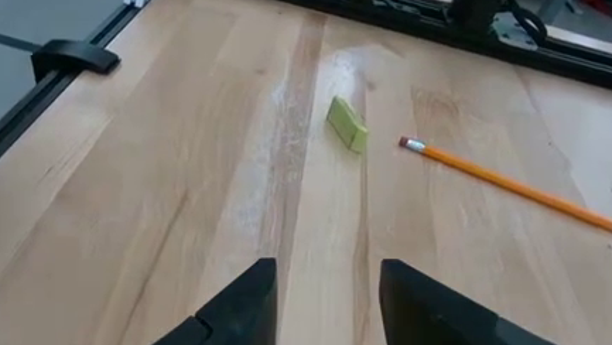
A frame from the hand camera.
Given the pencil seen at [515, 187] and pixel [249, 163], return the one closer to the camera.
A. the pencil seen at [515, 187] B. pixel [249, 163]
B
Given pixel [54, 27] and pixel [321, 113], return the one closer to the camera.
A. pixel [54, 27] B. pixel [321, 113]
B
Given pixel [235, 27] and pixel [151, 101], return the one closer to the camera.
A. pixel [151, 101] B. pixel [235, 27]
A
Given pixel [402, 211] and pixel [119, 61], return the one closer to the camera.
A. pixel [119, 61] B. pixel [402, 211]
B
